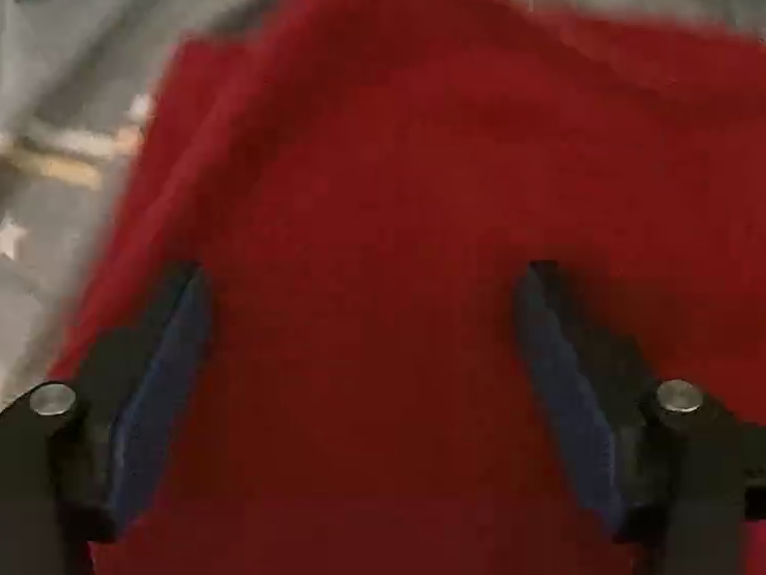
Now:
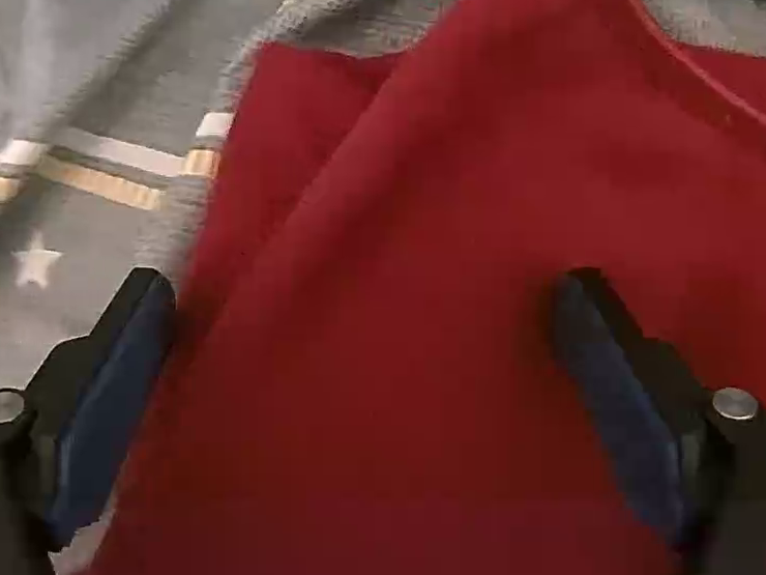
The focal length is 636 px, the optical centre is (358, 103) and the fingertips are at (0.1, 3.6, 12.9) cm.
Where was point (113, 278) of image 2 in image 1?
[66, 249]
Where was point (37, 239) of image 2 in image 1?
[7, 218]
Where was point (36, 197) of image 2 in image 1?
[6, 181]
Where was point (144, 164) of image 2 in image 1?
[95, 150]
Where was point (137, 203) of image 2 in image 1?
[88, 183]
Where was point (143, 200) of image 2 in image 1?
[92, 181]
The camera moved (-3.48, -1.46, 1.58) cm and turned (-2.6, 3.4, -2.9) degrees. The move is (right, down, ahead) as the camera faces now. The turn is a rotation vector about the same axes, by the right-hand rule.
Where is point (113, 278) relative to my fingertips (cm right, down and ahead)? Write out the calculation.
Match in image 1: (66, 249)
Lens distortion: too large to triangulate
Depth by eye ≈ 14.8 cm
Right of the camera ≈ -6.2 cm
Down from the camera ≈ 4.4 cm
Offset = (right, down, depth) - fingertips = (-6.2, 4.4, 14.8) - (0.1, 3.6, 12.9) = (-6.3, 0.8, 1.9) cm
Is that point where the fingertips would close? no
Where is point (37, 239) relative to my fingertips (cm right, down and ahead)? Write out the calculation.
Match in image 1: (7, 218)
Lens distortion: too large to triangulate
Depth by eye ≈ 15.5 cm
Right of the camera ≈ -8.8 cm
Down from the camera ≈ 3.7 cm
Offset = (right, down, depth) - fingertips = (-8.8, 3.7, 15.5) - (0.1, 3.6, 12.9) = (-8.9, 0.1, 2.6) cm
Is that point where the fingertips would close? no
